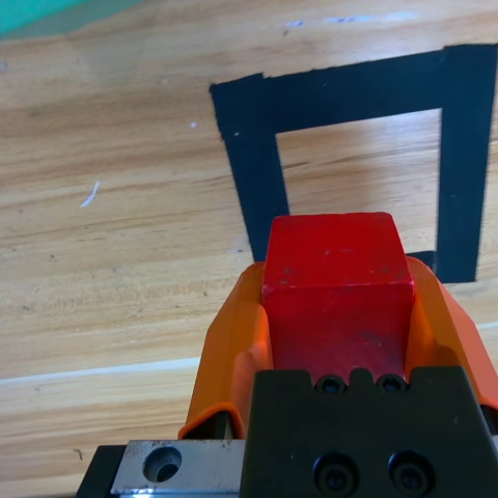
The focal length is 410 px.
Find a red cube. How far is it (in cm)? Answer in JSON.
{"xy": [335, 285], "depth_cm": 10.5}
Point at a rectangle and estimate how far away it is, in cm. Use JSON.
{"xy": [464, 156], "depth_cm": 16.1}
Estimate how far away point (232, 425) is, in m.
0.09
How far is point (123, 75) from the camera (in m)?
0.14
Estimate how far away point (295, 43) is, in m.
0.14
